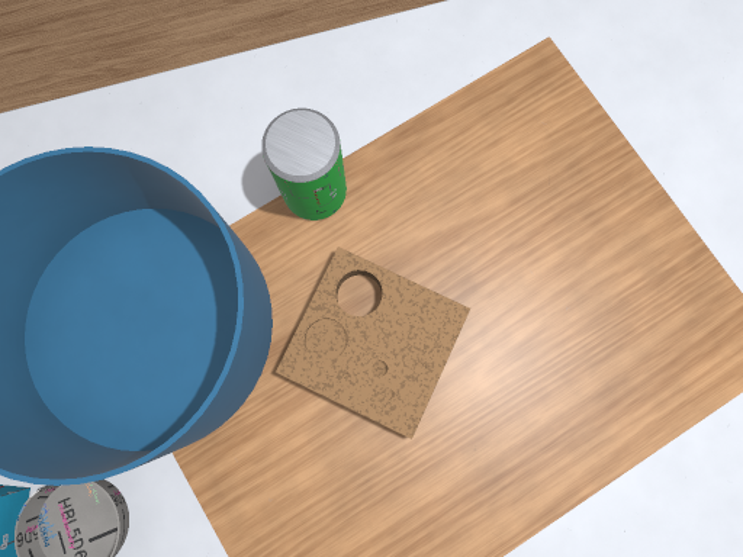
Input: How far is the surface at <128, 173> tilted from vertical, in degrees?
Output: 1°
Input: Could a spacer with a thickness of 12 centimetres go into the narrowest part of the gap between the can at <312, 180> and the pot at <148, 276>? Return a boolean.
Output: false
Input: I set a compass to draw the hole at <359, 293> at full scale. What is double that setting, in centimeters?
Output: 4 centimetres
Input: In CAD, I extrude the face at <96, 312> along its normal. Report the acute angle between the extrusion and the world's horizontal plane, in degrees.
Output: 90°
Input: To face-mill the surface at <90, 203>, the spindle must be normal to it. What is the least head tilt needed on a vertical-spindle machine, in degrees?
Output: 89°
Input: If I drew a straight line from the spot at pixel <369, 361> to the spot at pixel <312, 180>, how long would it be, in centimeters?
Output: 18 centimetres
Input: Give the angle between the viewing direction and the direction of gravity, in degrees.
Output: 10°
